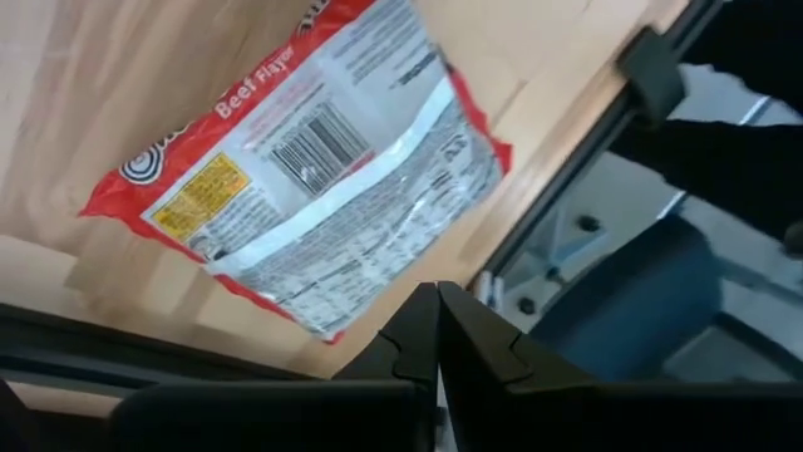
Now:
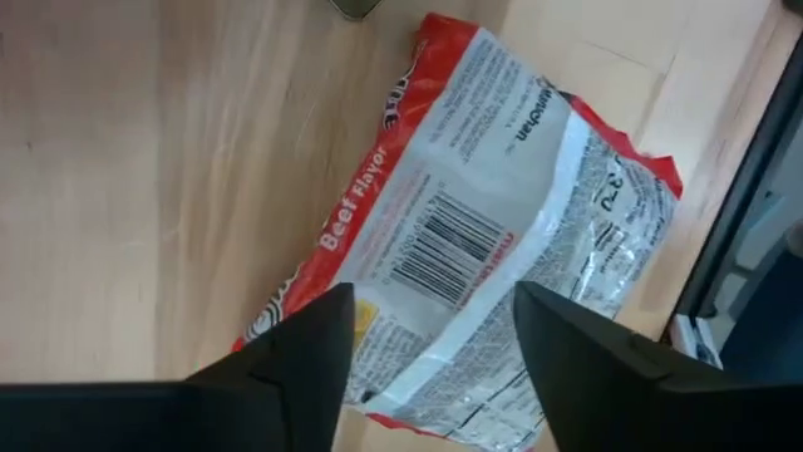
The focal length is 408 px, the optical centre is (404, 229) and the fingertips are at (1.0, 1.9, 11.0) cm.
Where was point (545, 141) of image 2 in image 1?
[418, 91]
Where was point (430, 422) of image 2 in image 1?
[269, 288]
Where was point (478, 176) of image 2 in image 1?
[362, 99]
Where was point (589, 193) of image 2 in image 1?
[438, 143]
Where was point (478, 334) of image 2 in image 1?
[325, 223]
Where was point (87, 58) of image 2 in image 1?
out of view
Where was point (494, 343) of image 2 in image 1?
[336, 234]
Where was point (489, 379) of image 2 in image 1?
[325, 262]
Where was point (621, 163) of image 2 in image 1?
[469, 131]
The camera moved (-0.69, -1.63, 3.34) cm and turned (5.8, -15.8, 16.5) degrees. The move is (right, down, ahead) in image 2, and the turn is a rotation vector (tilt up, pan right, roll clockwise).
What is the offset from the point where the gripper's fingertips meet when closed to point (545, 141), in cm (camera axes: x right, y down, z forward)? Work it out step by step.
Match in image 1: (418, 91)
Lens distortion: small
With the camera's turn undone = (418, 91) rotated by (-5.8, 15.8, -16.5) degrees = (496, 117)
Parallax in x = 496 − 545 = -49 px
Pixels from centre = 496 − 404 = 92 px
Depth = (focal length × move right − pixels from centre × move ahead) ÷ parallax = (408 × (-0.69) − 92 × 3.34) ÷ (-49) = (-281.52 − 307.28) ÷ (-49) = -588.8 ÷ (-49) = 12.0 cm
Right of the camera = (x − centre x) × depth ÷ focal length = (545 − 404) × 12.0 ÷ 408 = 4.1 cm
Down from the camera = (y − centre y) × depth ÷ focal length = (141 − 229) × 12.0 ÷ 408 = -2.6 cm
Offset = (right, down, depth) − fingertips = (4.1, -2.6, 12.0) − (1.0, 1.9, 11.0) = (3.1, -4.5, 1.0) cm
Between the fingers? no
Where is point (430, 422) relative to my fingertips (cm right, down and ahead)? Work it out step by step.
Match in image 1: (269, 288)
Lens distortion: small
With the camera's turn undone = (269, 288) rotated by (-5.8, 15.8, -16.5) degrees = (410, 347)
Parallax in y = 347 − 422 = -75 px
Pixels from centre = 347 − 229 = 118 px
Depth = (focal length × move down − pixels from centre × move ahead) ÷ parallax = (408 × (-1.63) − 118 × 3.34) ÷ (-75) = (-665.04 − 394.12) ÷ (-75) = -1059.16 ÷ (-75) = 14.1 cm
Right of the camera = (x − centre x) × depth ÷ focal length = (430 − 404) × 14.1 ÷ 408 = 0.9 cm
Down from the camera = (y − centre y) × depth ÷ focal length = (422 − 229) × 14.1 ÷ 408 = 6.7 cm
Offset = (right, down, depth) − fingertips = (0.9, 6.7, 14.1) − (1.0, 1.9, 11.0) = (-0.1, 4.8, 3.1) cm
Between the fingers? no
